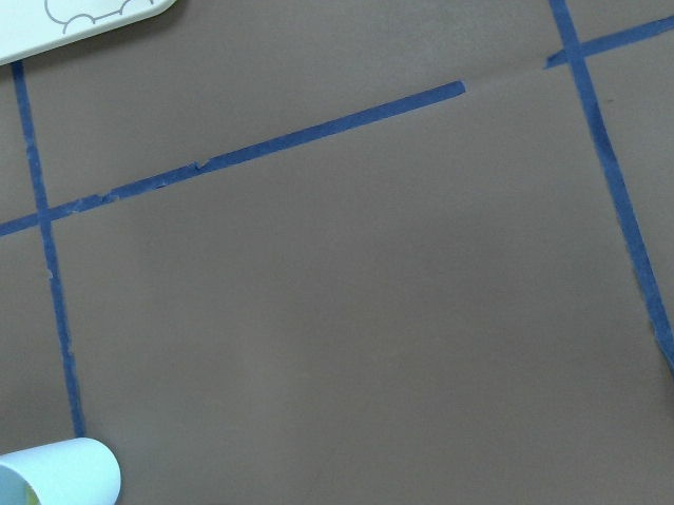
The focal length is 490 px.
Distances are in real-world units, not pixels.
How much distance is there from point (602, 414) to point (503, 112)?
0.200 metres

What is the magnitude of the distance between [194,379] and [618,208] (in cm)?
30.2

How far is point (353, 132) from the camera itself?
337mm

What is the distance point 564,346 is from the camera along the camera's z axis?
0.996 feet

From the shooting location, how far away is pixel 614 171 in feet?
1.005

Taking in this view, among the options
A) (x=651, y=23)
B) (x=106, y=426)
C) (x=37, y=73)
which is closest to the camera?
(x=651, y=23)

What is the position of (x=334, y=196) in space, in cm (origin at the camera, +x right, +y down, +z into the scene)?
(-0.1, -3.9, 33.6)

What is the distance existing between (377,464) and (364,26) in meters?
0.297

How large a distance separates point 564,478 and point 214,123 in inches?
13.02

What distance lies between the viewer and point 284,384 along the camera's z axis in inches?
13.07

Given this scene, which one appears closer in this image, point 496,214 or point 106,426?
point 496,214

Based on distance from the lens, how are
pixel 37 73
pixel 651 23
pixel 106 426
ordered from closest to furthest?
pixel 651 23, pixel 106 426, pixel 37 73

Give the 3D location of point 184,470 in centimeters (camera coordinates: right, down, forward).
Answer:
(-10.6, 15.1, 33.9)

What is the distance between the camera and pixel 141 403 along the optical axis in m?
0.348

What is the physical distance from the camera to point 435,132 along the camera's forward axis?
0.327m

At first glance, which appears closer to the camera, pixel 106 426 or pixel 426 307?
pixel 426 307

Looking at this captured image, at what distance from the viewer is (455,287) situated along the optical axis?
1.042 ft

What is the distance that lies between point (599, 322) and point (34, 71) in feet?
1.482

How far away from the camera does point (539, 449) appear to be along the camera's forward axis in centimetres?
30.1

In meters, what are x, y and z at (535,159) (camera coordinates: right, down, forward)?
(0.128, -0.060, 0.315)

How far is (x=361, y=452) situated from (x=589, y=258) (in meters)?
0.191

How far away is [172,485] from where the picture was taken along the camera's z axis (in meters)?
0.339

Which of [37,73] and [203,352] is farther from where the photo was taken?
[37,73]
